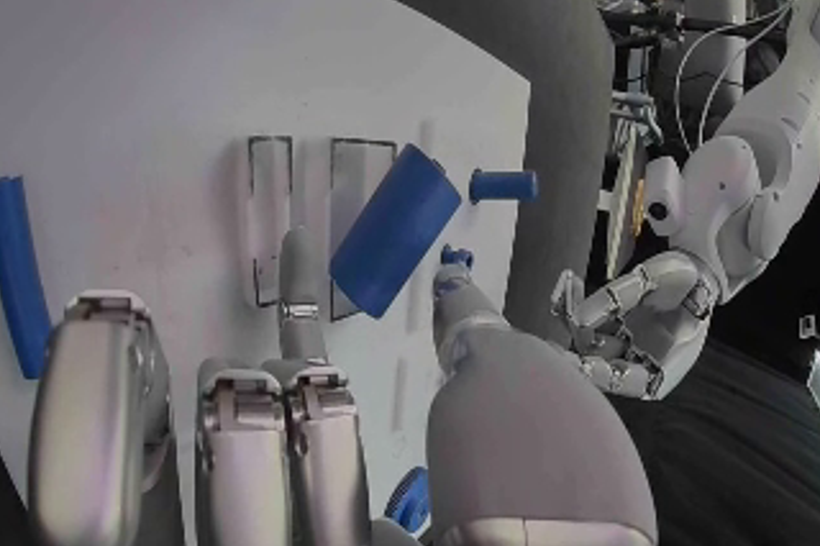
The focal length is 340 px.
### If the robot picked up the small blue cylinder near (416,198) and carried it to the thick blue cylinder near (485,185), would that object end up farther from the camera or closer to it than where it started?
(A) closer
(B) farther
(B)

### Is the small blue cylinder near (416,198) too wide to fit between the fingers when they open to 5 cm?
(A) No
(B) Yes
(A)

